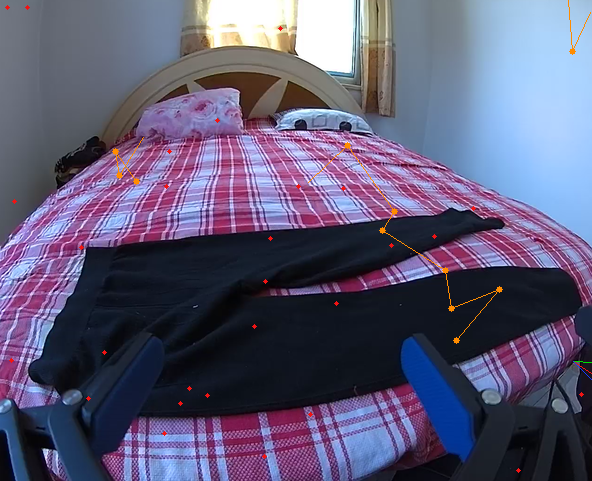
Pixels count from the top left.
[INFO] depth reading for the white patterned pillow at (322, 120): 1563 millimetres
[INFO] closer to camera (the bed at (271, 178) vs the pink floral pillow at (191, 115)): the bed
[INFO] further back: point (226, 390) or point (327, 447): point (226, 390)
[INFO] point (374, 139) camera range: 1500 millimetres
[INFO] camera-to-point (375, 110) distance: 1942 millimetres
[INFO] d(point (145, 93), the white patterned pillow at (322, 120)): 1156 millimetres
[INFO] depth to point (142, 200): 595 millimetres
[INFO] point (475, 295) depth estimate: 341 millimetres
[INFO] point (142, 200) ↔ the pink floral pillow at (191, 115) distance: 852 millimetres
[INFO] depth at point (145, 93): 1502 millimetres
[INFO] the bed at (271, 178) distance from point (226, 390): 613 millimetres
